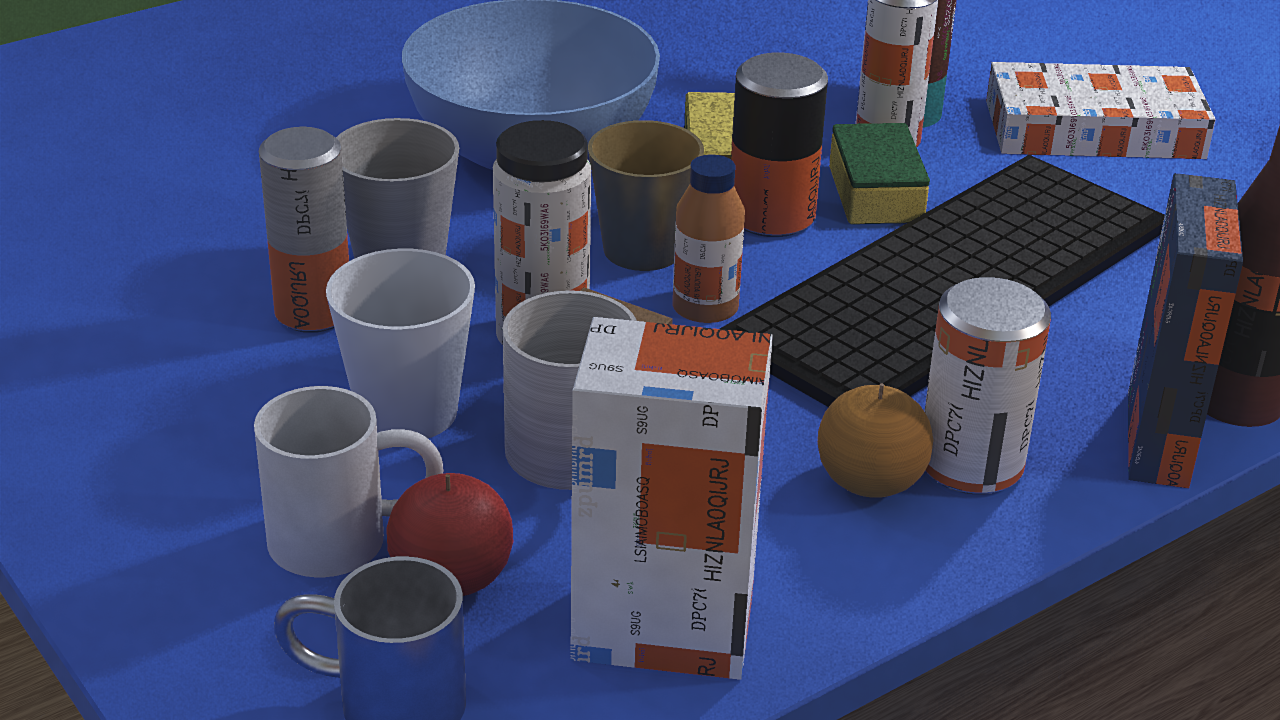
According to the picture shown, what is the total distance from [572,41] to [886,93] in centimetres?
26.1

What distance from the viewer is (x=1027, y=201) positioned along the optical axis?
148.0 cm

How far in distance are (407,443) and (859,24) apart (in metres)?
0.792

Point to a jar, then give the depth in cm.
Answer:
(540,213), 124.7 cm

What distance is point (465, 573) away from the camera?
1091 mm

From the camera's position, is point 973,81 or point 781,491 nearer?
point 781,491

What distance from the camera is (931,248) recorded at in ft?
4.647

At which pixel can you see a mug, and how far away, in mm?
(326, 490), 1101 mm

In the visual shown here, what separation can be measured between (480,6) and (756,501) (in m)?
0.681

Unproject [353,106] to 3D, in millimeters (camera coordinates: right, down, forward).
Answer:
(-234, -207, 1606)

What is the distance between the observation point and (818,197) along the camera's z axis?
4.938ft

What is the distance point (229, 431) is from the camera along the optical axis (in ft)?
4.092

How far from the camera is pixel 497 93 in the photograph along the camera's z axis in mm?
1594

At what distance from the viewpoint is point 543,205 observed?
1.244 meters

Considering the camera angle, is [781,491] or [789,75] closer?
[781,491]

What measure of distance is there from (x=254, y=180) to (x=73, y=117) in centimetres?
18.5

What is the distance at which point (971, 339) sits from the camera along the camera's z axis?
3.768 feet

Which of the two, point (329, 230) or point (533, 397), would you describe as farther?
point (329, 230)

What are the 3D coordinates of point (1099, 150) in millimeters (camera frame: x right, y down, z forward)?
(365, -167, 1565)
